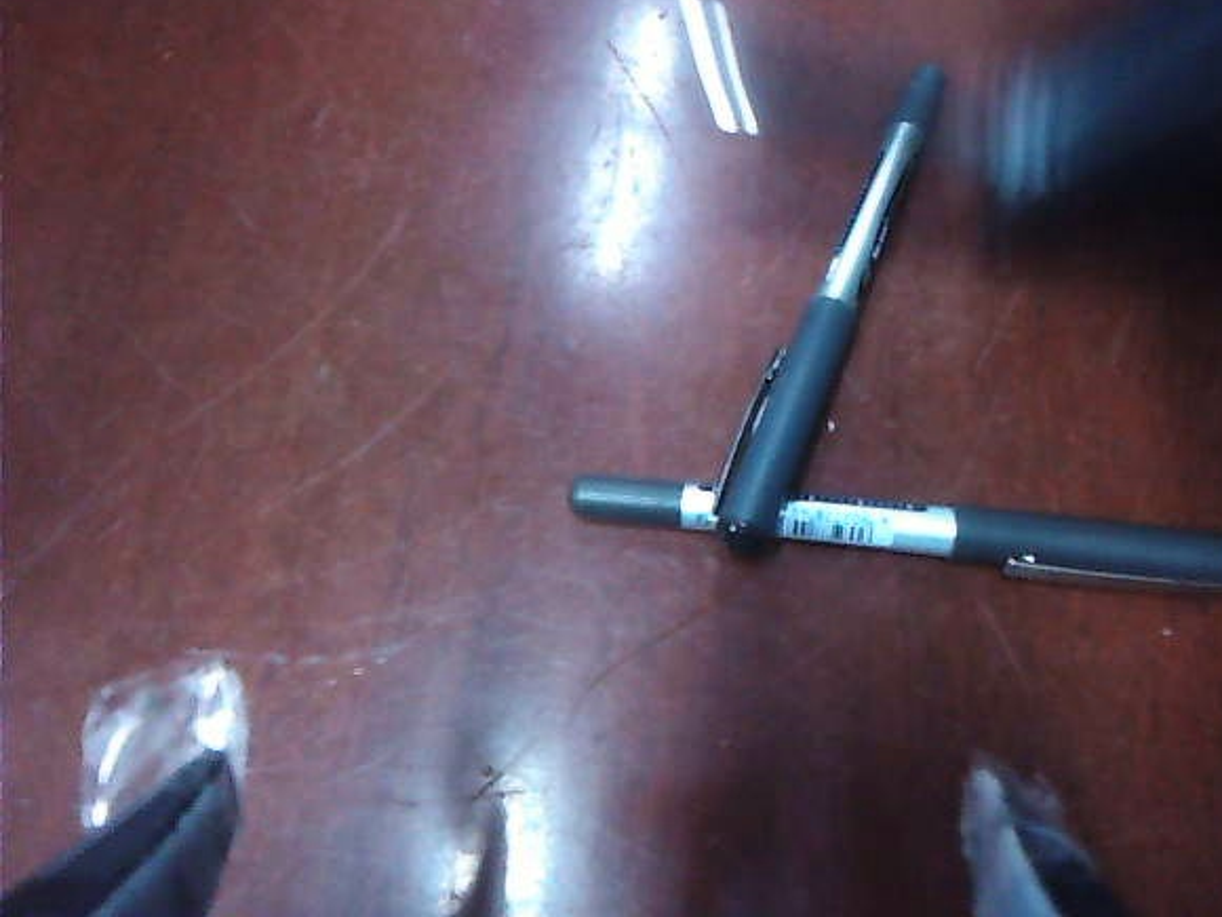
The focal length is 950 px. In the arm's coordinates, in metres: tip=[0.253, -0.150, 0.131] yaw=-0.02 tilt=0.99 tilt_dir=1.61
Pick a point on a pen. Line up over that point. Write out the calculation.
Pen: at (780, 433)
Where the gripper would land: (678, 852)
Error right in the image ≈ 0.019 m
Error up in the image ≈ 0.075 m
Image right, in the arm's axes = (cos(yaw), sin(yaw)) = (cos(-0.02), sin(-0.02)) = (1.000, -0.020)
Image up, in the arm's axes = (-sin(yaw), cos(yaw)) = (0.020, 1.000)
Move = error right · image right + error up · image up = 0.019 · (1.000, -0.020) + 0.075 · (0.020, 1.000) = (0.021, 0.075) m
Target = tip + move = (0.253, -0.150) + (0.021, 0.075) = (0.274, -0.075) m
Length of the move = √(0.021² + 0.075²) = 0.078 m
Lined up before moving (within 0.02 m)? 0.078 ≥ 0.02, so no
